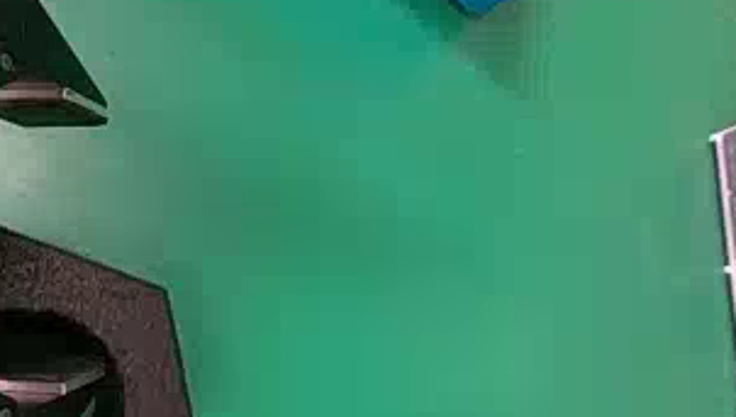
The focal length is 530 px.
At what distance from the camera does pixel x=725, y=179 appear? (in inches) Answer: 22.1 inches
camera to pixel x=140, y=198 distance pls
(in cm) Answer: 20.3 centimetres
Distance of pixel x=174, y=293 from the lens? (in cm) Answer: 19.9 centimetres
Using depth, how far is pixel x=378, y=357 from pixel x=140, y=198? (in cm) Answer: 13.1 centimetres
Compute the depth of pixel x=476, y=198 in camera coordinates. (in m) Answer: 0.332 metres
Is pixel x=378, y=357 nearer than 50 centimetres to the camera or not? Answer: Yes
